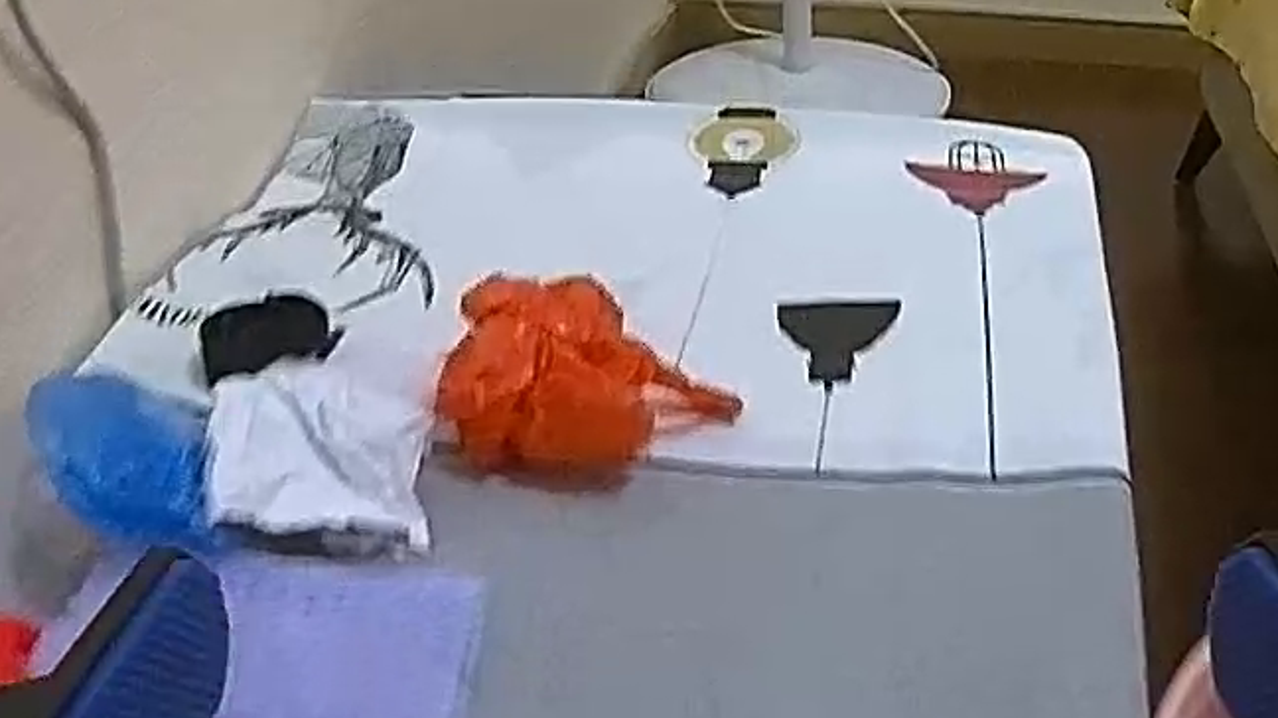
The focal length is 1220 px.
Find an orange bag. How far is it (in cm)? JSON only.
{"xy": [563, 403], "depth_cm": 44.2}
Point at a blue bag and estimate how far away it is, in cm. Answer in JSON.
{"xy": [117, 450], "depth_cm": 38.1}
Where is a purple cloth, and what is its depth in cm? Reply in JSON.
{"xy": [340, 665], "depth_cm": 35.3}
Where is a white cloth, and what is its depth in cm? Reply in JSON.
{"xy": [316, 458], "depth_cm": 42.9}
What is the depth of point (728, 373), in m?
0.51
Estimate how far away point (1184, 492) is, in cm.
95.5
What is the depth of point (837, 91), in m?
1.53
